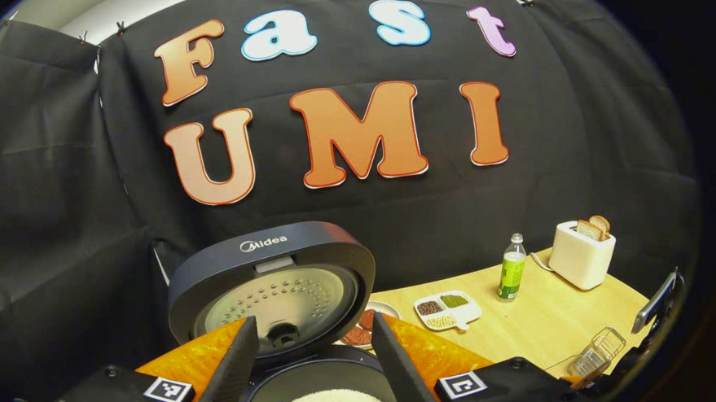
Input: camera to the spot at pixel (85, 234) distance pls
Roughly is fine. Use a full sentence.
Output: The depth of the spot at pixel (85, 234) is 44cm.
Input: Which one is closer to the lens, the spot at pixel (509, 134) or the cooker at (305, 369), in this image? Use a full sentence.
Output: In the comparison between the spot at pixel (509, 134) and the cooker at (305, 369), the closer to the camera is the cooker at (305, 369).
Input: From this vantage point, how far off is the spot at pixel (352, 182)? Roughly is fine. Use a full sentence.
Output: The spot at pixel (352, 182) has a depth from the camera of 76cm.
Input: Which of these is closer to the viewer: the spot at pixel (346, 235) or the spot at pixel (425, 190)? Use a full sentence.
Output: Of the spot at pixel (425, 190) and the spot at pixel (346, 235), the one nearer the lens is the spot at pixel (346, 235).
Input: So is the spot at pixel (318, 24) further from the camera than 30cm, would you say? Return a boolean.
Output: true
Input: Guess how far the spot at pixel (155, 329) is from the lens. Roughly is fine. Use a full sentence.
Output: The spot at pixel (155, 329) sits 66cm from the camera.
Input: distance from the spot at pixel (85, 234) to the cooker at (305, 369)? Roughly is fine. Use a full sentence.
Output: The distance from the spot at pixel (85, 234) to the cooker at (305, 369) is 75cm.
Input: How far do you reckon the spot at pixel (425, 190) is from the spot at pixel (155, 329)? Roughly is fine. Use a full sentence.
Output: The real-world distance between the spot at pixel (425, 190) and the spot at pixel (155, 329) is approximately 115cm.
